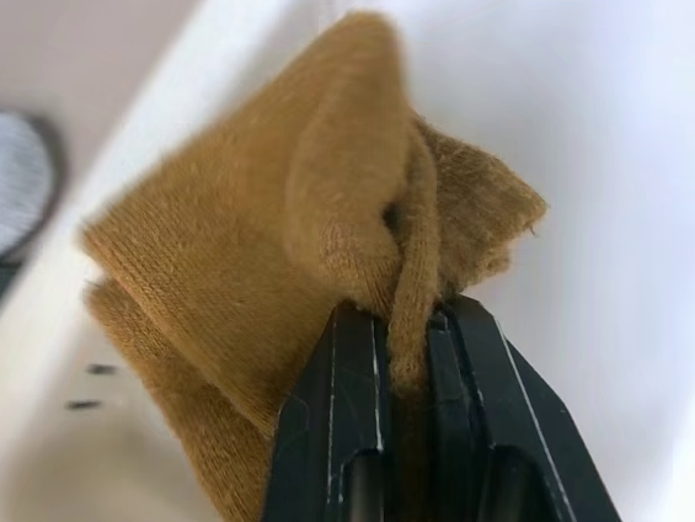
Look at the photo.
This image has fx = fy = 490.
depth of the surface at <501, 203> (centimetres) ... 9
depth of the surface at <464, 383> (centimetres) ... 6
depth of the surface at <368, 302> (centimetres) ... 8
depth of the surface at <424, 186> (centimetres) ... 9
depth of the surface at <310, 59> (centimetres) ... 10
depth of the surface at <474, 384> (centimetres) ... 6
